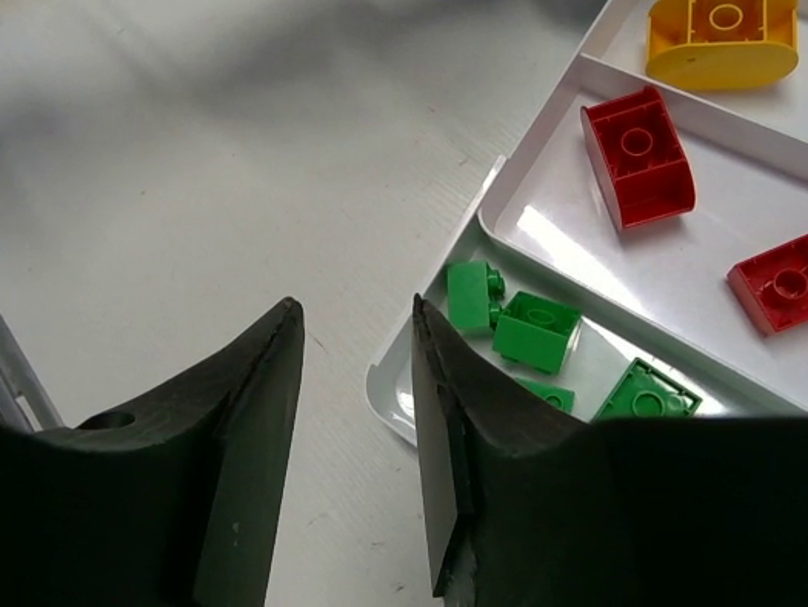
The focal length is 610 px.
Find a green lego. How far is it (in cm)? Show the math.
Location: (537, 333)
Endpoints: (498, 319), (574, 345)
Size in pixels = sqrt((574 - 498)^2 + (345 - 319)^2) = 80 px
Physical size ≈ 3.4 cm
Depth = focal length * physical size / size in pixels = 610 * 3.4 / 80 = 25.9 cm
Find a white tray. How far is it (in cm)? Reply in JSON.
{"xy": [779, 156], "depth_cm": 27.7}
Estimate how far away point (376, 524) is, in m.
0.300
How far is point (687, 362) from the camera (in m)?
0.270
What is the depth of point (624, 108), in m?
0.288
